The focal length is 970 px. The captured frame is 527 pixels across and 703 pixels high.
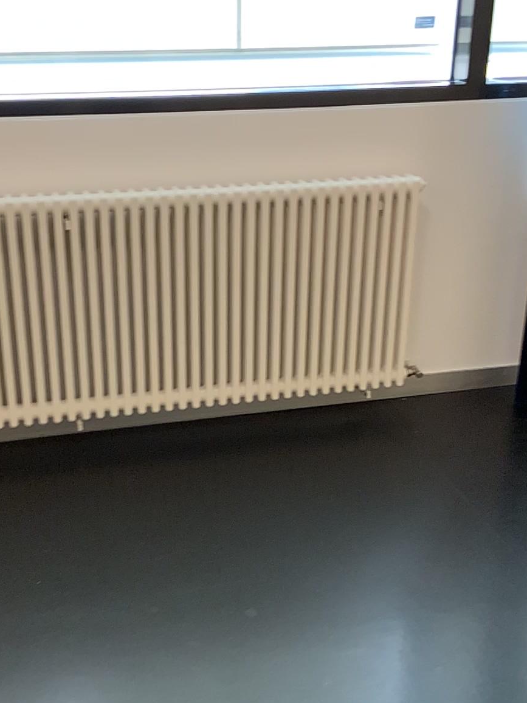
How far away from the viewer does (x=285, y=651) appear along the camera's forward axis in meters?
2.30

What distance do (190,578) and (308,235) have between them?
46.6 inches

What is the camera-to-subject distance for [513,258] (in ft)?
11.5

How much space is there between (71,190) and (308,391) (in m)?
1.07

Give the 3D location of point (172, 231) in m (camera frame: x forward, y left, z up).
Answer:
(3.03, 0.29, 0.38)

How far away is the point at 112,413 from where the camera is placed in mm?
3219

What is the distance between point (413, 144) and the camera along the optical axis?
3.24 meters

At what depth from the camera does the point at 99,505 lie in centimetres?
288

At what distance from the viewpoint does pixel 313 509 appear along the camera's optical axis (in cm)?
288

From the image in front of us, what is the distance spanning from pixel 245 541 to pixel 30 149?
1.32m

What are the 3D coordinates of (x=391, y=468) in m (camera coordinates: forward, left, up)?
(3.12, -0.41, -0.37)

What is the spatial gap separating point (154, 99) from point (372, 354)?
1151mm

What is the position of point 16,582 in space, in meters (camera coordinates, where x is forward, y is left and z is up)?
(2.51, 0.64, -0.60)

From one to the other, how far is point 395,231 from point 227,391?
2.55 ft

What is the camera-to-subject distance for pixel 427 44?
321 cm

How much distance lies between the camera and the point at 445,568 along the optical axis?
261 cm

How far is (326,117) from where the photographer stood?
311cm
